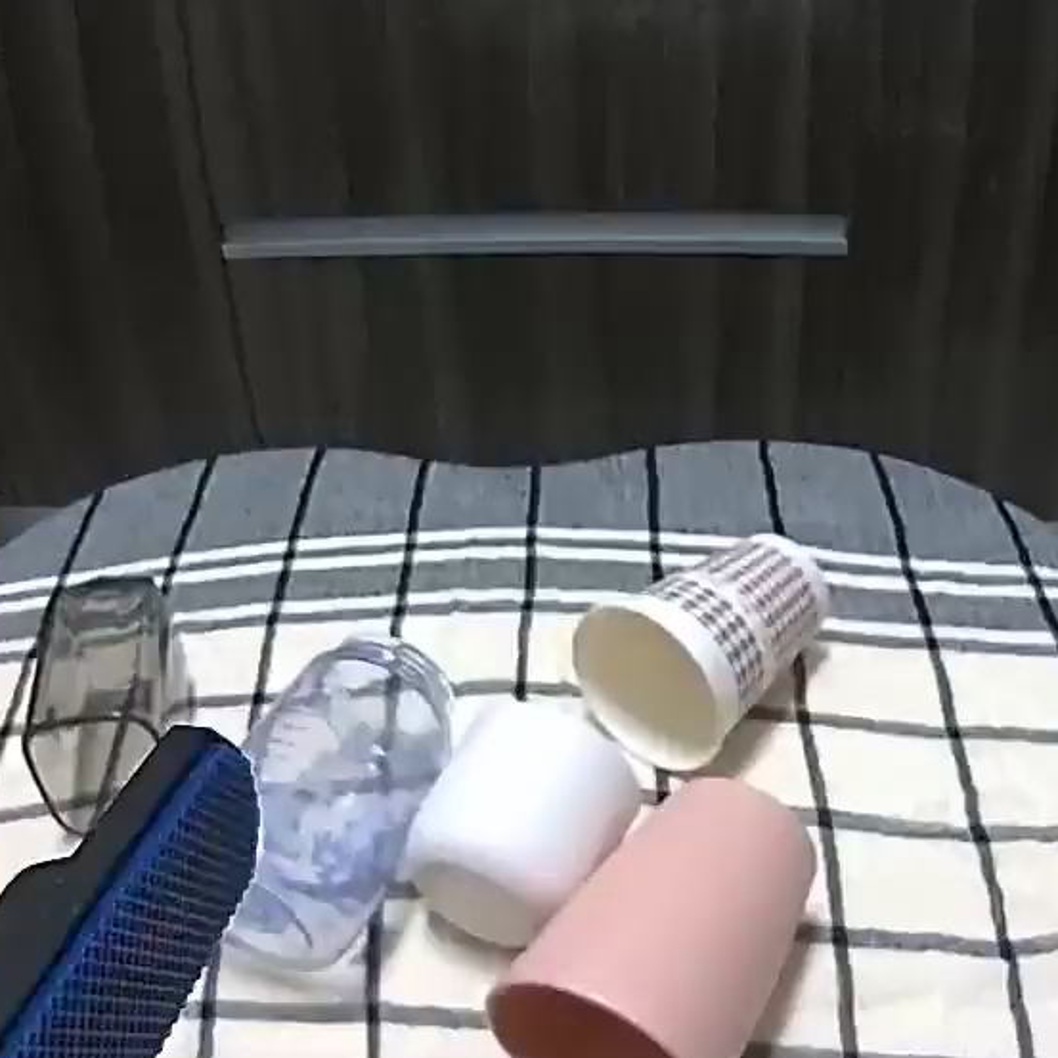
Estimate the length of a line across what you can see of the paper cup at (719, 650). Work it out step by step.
Real size ≈ 5.9 cm
Endpoints: (648, 590), (764, 689)
Apparent size = √((764 − 648)² + (689 − 590)²) = 153 px
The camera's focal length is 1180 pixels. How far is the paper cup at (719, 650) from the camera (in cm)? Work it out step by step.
Depth = focal length × real size / apparent size = 1180 × 5.9 / 153 = 45.5 cm
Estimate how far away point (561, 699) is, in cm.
49.0
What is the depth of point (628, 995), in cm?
29.3
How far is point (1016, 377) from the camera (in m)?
1.132
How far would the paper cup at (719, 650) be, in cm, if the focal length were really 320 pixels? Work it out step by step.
Depth = focal length × real size / apparent size = 320 × 5.9 / 153 = 12.3 cm
